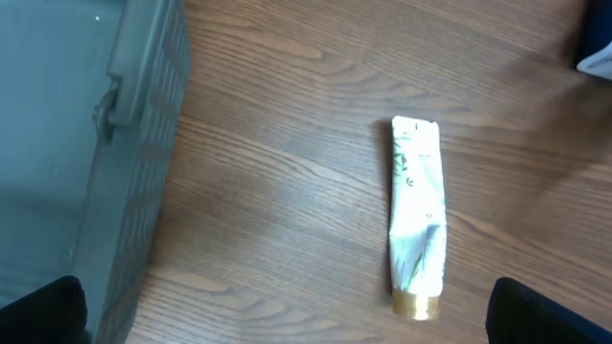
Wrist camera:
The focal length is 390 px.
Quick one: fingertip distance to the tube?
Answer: About 34.0 centimeters.
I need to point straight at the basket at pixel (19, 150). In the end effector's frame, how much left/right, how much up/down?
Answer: Left by 27.5 centimeters; down by 9.2 centimeters.
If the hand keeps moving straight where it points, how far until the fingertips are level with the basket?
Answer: About 29.4 centimeters.
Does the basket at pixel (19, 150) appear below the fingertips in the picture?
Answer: No.
